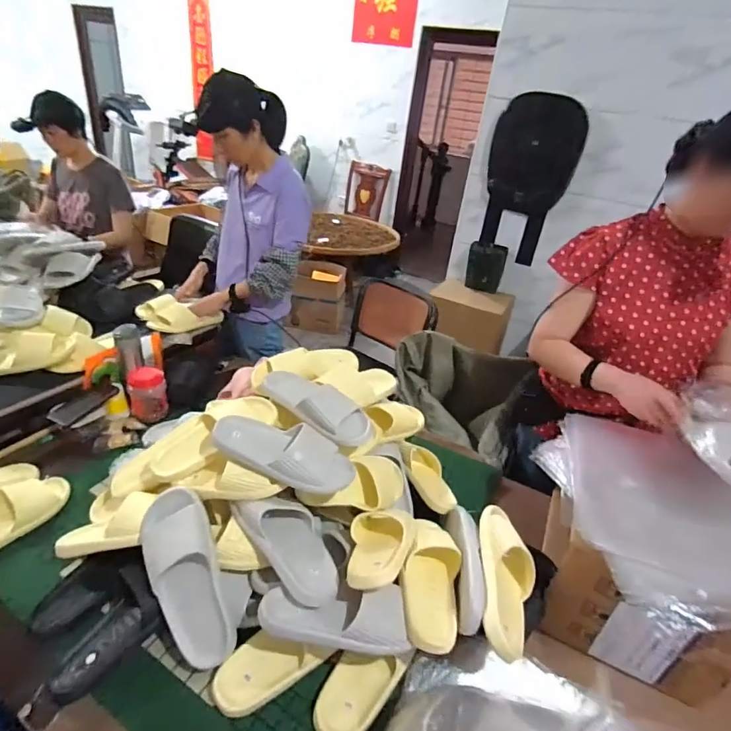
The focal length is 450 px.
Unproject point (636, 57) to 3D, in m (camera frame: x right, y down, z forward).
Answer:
(1.075, -1.222, 1.796)

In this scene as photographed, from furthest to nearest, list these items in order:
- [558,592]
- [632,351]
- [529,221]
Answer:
[529,221], [632,351], [558,592]

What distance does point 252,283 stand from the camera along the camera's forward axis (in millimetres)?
1396

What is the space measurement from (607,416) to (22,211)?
100.59 inches

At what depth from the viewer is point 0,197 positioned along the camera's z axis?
2.055 m

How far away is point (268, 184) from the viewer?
52.89 inches

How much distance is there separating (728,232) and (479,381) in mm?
695

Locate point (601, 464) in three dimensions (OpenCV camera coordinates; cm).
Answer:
(43.3, 18.1, 83.1)

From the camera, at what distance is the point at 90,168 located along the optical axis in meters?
1.824

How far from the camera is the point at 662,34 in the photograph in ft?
5.663

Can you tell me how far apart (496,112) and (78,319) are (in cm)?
194.6

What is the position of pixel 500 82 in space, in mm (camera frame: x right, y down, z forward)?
(618, -1296, 2073)

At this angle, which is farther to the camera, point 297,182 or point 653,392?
point 297,182

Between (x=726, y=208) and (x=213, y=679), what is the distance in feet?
3.936

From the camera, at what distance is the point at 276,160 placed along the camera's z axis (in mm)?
1345

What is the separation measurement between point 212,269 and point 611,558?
1.395 metres

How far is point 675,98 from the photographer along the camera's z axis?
1.750 meters

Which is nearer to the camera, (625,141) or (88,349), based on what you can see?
(88,349)

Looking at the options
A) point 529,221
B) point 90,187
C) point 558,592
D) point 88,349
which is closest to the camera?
point 558,592

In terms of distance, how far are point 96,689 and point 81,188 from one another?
1.874m

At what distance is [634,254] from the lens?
95.8cm

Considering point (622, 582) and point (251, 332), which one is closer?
point (622, 582)

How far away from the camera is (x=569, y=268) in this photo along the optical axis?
1.018 meters
